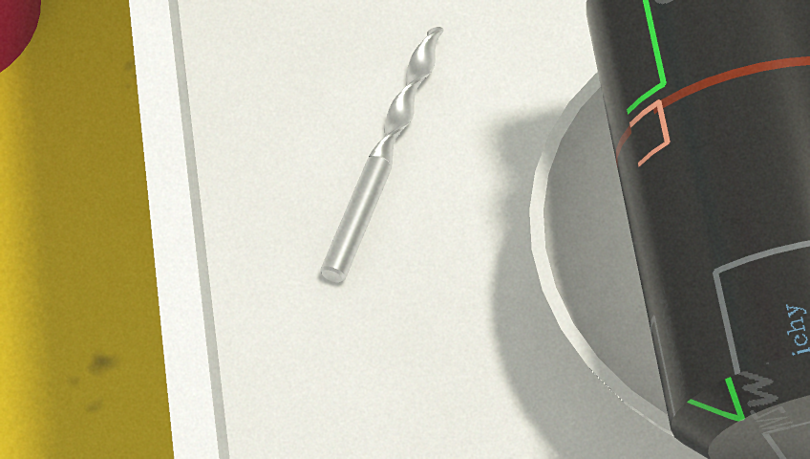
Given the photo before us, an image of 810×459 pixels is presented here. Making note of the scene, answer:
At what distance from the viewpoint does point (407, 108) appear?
509mm

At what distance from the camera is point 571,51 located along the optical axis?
523 millimetres

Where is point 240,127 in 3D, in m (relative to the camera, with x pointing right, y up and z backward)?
(-0.040, 0.024, -0.511)

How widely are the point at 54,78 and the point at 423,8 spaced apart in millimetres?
93

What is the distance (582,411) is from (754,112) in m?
0.100

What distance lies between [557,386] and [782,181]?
10.0 centimetres

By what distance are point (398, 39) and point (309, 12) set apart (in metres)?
0.024

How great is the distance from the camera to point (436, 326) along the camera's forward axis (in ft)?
1.586

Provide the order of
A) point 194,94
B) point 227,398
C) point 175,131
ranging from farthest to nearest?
1. point 194,94
2. point 227,398
3. point 175,131

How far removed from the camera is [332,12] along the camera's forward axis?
20.81 inches

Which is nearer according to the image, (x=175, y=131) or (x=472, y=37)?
(x=175, y=131)

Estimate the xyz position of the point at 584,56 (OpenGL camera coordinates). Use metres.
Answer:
(0.044, 0.042, -0.522)

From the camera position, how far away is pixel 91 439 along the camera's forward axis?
1.547 feet

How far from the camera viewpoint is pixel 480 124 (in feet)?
1.679

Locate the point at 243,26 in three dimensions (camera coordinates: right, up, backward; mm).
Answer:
(-40, 50, -526)

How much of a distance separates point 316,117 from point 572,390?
3.69 inches

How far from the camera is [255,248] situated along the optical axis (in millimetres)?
494

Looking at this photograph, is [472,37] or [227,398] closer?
[227,398]

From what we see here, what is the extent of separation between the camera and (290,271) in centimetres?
49.1

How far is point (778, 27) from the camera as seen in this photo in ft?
1.331

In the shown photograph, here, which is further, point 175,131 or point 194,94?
point 194,94

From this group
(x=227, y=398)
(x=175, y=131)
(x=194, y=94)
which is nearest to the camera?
(x=175, y=131)
